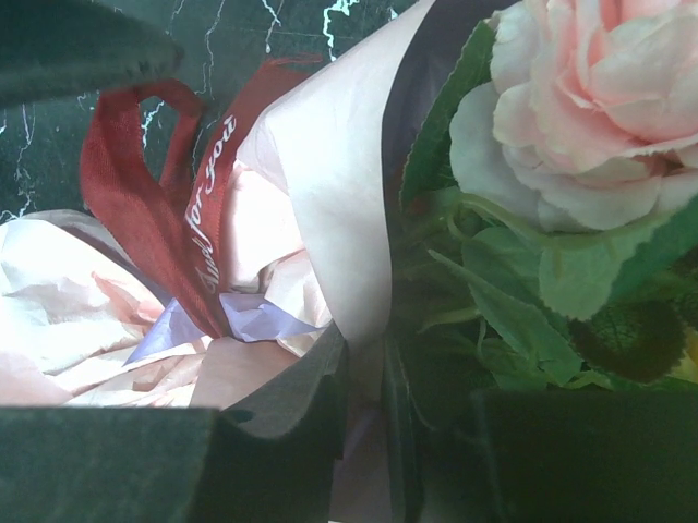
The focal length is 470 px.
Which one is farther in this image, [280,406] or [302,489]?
[280,406]

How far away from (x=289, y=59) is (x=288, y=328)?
9.3 cm

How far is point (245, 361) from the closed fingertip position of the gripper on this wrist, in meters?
0.036

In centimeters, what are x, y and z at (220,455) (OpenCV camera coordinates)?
(-1.0, 1.5, 3.6)

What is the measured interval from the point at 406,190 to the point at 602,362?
0.053 meters

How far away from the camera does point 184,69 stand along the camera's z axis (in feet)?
0.616

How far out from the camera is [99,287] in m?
0.191

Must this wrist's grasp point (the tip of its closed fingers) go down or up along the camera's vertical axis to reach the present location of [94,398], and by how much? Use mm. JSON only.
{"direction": "down", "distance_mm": 34}

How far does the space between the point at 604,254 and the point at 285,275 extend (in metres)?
0.095

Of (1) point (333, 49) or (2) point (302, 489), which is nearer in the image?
(2) point (302, 489)

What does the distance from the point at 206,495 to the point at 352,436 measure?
9.0cm

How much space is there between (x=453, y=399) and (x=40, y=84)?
12.1 centimetres

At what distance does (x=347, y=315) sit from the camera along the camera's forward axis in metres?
0.117

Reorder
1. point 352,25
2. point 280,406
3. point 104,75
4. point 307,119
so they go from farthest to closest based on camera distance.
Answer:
point 352,25
point 104,75
point 307,119
point 280,406

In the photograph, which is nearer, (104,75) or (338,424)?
(338,424)

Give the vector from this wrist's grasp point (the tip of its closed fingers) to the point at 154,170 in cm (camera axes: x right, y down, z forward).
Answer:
(-8.5, -5.9, 6.3)

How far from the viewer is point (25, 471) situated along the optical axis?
3.2 cm

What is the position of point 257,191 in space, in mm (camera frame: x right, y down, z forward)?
(-28, -22, 148)

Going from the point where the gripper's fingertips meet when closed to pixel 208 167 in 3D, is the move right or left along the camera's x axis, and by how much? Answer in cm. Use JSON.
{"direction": "left", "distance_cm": 4.4}

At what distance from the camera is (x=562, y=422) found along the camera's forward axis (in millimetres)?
32

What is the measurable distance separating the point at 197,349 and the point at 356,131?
0.110m

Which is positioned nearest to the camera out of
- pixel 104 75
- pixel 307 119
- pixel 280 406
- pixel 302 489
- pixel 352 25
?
pixel 302 489

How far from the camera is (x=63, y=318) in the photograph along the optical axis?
0.194 m

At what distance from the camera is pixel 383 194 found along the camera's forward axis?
0.095 m

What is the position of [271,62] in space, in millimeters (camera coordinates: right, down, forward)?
(-28, -71, 170)

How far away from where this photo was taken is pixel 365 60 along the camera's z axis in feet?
0.307

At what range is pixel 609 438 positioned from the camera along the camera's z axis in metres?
0.031
